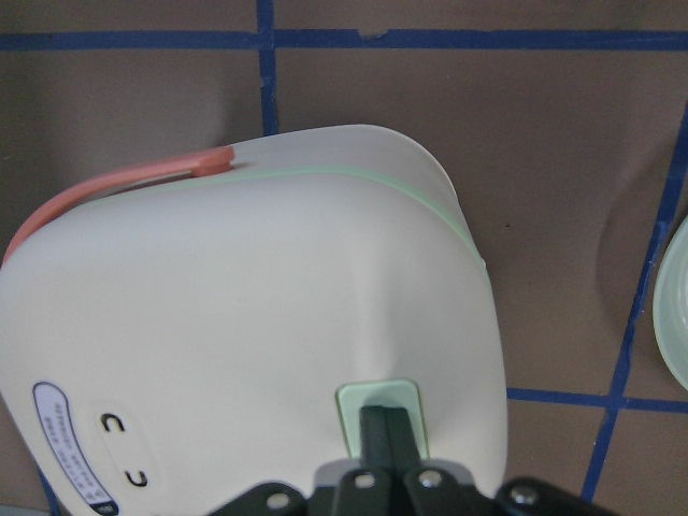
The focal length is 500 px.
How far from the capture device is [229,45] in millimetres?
294

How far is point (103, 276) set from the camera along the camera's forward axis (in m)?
0.151

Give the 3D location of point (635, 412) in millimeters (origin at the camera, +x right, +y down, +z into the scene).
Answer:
(205, 113, 355)

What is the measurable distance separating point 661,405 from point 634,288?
0.098 metres

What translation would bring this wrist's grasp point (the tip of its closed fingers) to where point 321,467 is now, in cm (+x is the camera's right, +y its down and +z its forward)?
(-2.0, 1.2, 0.8)

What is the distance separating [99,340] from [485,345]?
0.122m

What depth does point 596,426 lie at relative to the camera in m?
0.364

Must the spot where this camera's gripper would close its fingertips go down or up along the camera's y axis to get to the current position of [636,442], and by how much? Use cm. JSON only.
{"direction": "down", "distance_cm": 7.9}

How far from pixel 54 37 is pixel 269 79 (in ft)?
0.452

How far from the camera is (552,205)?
306 millimetres

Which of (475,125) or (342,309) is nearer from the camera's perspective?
(342,309)

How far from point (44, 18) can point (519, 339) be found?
369 millimetres

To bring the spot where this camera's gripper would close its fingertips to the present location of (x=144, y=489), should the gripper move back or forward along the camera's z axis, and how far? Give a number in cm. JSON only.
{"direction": "forward", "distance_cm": 2.0}

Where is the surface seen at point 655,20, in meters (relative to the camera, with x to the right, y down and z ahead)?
(0.161, -0.123, 0.260)

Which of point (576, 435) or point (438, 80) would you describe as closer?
point (438, 80)

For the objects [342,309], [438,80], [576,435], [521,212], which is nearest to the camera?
[342,309]

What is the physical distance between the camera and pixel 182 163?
0.576ft

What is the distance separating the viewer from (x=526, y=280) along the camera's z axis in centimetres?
32.7

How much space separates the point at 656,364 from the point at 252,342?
308mm

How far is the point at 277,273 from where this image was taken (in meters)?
0.143

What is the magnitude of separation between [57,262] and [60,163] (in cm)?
22.4

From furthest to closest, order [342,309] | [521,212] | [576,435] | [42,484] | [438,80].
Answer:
1. [42,484]
2. [576,435]
3. [521,212]
4. [438,80]
5. [342,309]

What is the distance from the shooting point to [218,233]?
146mm

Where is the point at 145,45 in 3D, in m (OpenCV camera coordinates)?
(-0.124, -0.127, 0.300)

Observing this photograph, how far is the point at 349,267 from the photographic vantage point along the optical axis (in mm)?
141

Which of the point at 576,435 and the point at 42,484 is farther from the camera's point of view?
the point at 42,484

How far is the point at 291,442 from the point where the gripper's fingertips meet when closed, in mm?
30
